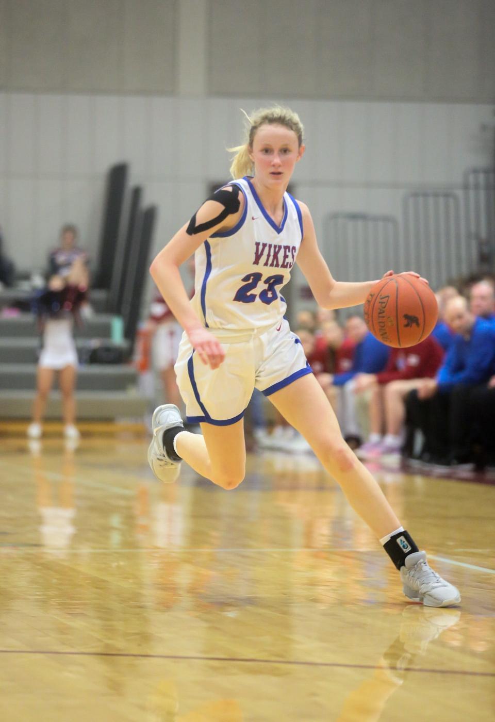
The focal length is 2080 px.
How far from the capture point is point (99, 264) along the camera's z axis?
28656mm

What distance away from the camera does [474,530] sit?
9187 mm

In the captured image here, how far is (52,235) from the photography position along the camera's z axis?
28937 mm

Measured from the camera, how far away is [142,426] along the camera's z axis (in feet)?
79.4

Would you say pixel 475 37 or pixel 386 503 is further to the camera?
pixel 475 37

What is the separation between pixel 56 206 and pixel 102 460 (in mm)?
12773

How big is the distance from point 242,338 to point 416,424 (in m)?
10.2

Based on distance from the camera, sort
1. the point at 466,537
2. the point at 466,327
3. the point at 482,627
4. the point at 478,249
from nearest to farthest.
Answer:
the point at 482,627, the point at 466,537, the point at 466,327, the point at 478,249

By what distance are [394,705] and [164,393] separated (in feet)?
67.8

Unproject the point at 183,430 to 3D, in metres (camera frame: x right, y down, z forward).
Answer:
(-0.24, 0.26, 7.89)

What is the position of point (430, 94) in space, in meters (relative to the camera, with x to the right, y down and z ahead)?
(2.58, -3.75, 29.33)

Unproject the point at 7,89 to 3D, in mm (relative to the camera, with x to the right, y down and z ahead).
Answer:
(-3256, -3675, 28266)

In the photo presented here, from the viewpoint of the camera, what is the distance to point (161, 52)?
93.6ft

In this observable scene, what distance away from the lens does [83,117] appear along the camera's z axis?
28.5m

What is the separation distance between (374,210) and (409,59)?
2.18 meters

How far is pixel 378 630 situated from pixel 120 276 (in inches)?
899

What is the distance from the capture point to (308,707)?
159 inches

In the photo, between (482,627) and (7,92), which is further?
(7,92)

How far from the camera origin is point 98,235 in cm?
2906

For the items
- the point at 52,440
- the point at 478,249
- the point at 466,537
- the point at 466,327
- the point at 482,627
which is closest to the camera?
the point at 482,627

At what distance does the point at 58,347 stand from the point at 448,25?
34.6ft

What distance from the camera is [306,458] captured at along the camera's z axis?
1758cm

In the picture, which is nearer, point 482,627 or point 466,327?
point 482,627
